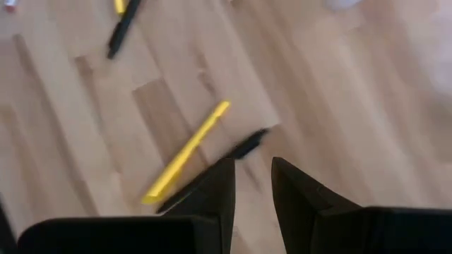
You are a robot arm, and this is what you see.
the yellow highlighter at (156, 192) ahead of fingertips along the tool axis: 10.2 cm.
horizontal and vertical fingertip correction for the yellow highlighter at (156, 192): 8.7 cm left, 9.1 cm down.
axial distance tip to the black pen at (120, 32): 17.4 cm.
sideways and up-down fingertip shift to the black pen at (120, 32): 13.2 cm left, 6.6 cm up.
